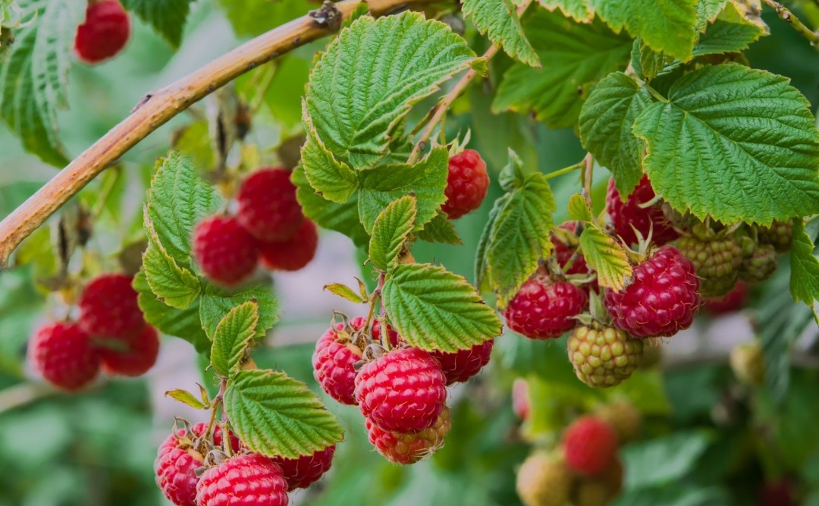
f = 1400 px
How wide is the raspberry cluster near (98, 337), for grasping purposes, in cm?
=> Somewhere near 3.8cm.
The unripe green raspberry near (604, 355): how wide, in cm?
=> Looks like 1.6cm.
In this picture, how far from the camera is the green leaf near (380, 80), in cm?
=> That's 29.9cm.
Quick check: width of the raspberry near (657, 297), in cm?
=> Around 2.1cm, I'd say.
